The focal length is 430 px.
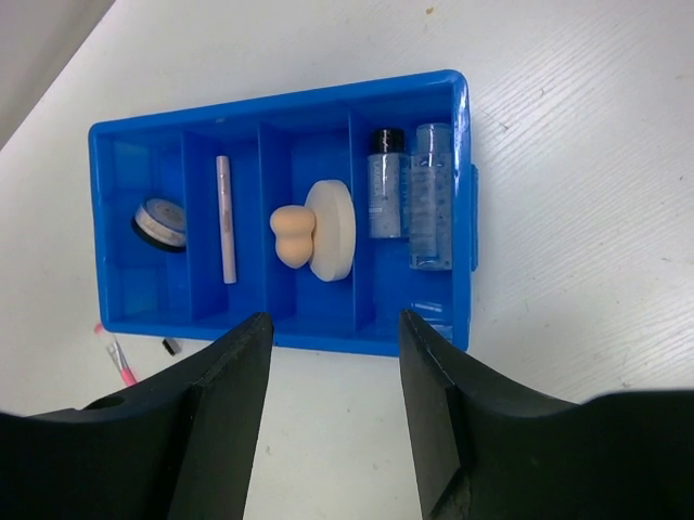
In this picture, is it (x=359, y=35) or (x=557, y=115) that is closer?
(x=557, y=115)

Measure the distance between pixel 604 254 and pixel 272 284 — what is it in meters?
0.274

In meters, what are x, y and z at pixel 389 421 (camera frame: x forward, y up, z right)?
(0.403, -0.150, 0.038)

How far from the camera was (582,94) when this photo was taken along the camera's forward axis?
32.9cm

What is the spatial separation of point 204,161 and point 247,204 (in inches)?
2.27

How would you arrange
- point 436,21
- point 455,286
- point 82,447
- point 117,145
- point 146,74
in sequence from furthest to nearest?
point 146,74 → point 117,145 → point 436,21 → point 455,286 → point 82,447

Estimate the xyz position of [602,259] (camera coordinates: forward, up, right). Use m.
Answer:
(0.333, 0.003, 0.198)

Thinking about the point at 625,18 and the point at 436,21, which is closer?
the point at 625,18

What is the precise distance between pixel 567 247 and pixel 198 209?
33.0cm

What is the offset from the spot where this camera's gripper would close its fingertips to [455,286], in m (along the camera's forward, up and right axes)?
(0.146, 0.003, 0.079)

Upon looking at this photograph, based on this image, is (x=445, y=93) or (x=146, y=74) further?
(x=146, y=74)

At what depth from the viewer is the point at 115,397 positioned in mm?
79

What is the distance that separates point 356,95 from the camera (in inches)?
11.98

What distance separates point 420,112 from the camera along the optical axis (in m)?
0.333

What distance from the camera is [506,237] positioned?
0.356 m

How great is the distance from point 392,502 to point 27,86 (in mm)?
647

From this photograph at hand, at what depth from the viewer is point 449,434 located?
0.071 meters

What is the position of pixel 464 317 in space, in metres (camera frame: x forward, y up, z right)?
(0.294, -0.038, 0.079)

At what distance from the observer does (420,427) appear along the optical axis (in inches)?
3.99

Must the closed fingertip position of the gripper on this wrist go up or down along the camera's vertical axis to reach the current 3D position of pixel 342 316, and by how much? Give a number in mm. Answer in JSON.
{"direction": "down", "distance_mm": 32}

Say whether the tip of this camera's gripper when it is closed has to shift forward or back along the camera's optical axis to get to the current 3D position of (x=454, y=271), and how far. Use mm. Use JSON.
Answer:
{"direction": "forward", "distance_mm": 146}

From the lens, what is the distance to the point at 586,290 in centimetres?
33.8

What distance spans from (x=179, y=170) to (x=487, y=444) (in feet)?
1.540

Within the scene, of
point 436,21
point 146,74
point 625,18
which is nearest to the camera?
point 625,18

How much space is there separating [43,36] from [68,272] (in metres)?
0.282

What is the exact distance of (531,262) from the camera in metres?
0.350

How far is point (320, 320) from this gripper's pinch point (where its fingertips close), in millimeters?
248
